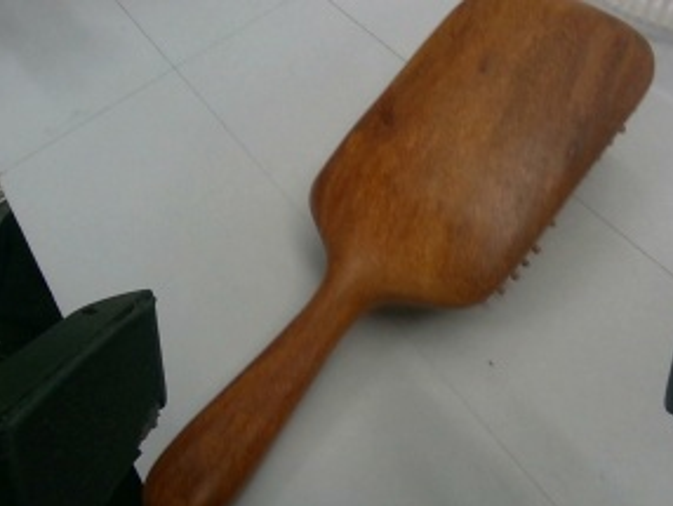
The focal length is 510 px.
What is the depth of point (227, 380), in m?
0.20
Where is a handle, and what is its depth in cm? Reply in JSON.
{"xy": [205, 464], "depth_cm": 16.6}
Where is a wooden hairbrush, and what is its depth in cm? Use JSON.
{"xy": [455, 170], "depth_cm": 17.3}
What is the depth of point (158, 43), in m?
0.29
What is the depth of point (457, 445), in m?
0.18
